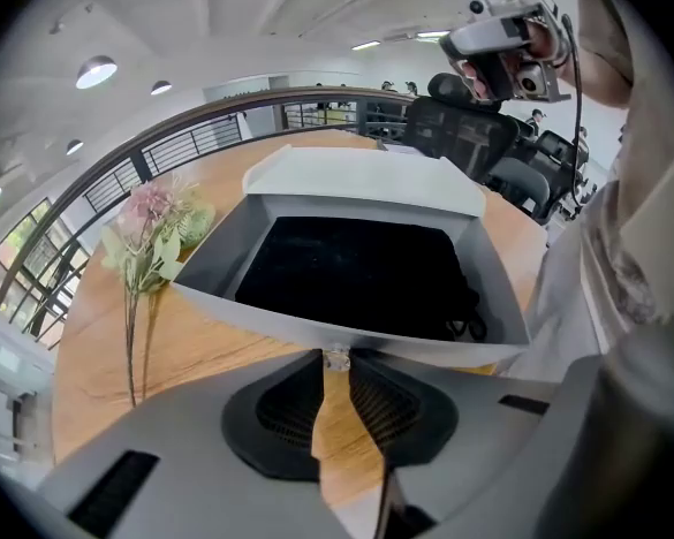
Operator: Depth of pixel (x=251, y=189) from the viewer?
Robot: about 166 mm
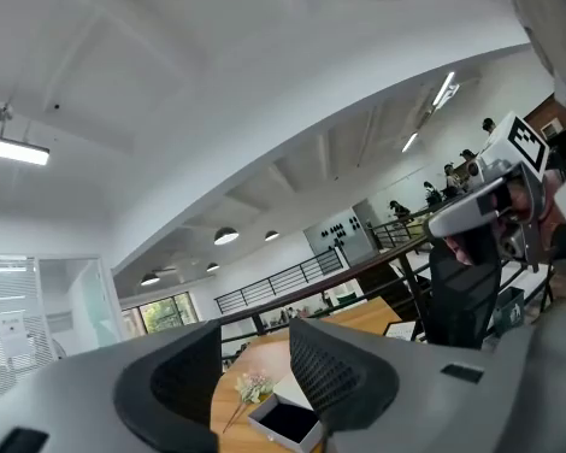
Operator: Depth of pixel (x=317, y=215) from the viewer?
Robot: about 7254 mm
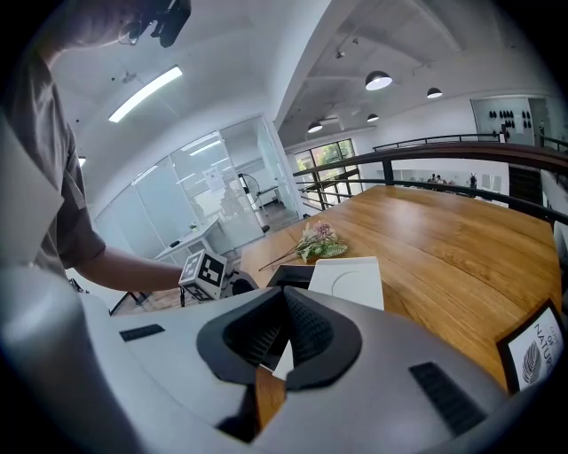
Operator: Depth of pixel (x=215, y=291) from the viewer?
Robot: about 212 mm
